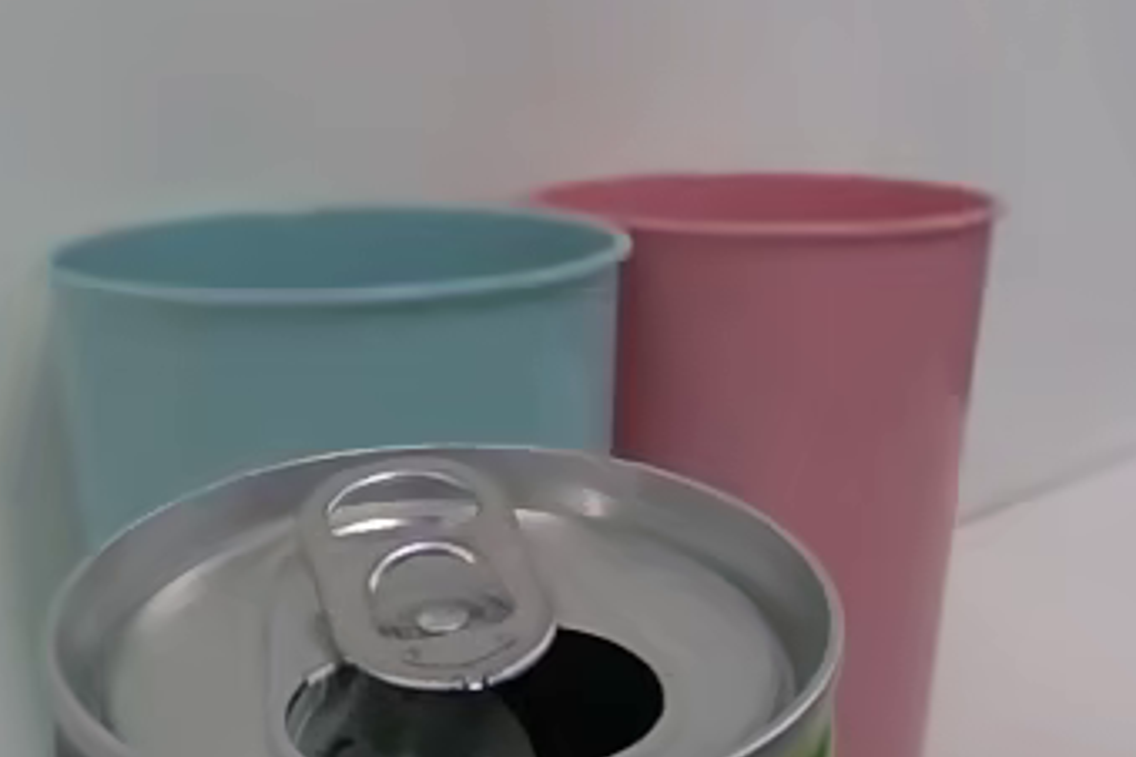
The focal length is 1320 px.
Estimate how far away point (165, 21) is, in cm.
41.2
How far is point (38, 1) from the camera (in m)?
0.388
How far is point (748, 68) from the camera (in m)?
0.565
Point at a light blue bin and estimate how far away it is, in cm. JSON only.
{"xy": [172, 356], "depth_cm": 30.8}
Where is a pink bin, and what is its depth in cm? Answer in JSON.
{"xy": [819, 356], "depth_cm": 39.6}
